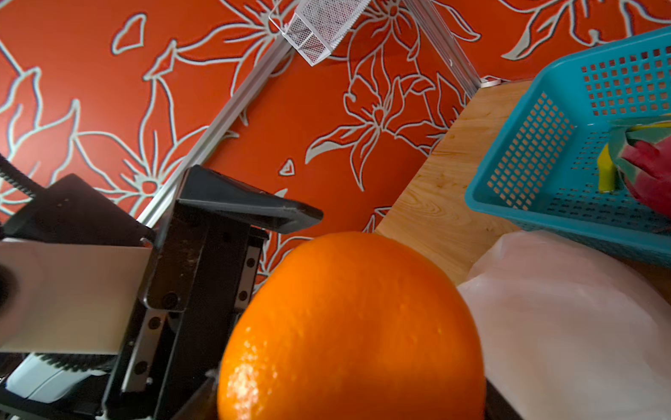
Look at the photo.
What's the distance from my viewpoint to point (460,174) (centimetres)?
59.8
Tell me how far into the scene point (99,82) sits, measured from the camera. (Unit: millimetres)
536
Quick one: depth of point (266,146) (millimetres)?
653
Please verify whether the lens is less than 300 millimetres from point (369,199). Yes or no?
no
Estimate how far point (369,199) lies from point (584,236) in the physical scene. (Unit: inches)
20.1
